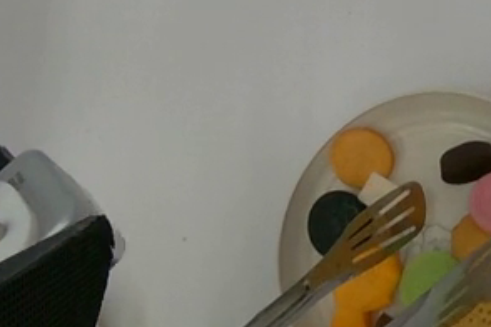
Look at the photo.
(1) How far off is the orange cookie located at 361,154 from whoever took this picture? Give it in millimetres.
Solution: about 436 mm
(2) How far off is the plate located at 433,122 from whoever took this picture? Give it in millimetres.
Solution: about 429 mm
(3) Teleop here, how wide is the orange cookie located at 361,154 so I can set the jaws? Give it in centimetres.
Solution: about 4.2 cm
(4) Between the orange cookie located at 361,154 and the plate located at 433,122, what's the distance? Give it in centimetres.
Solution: about 5.2 cm
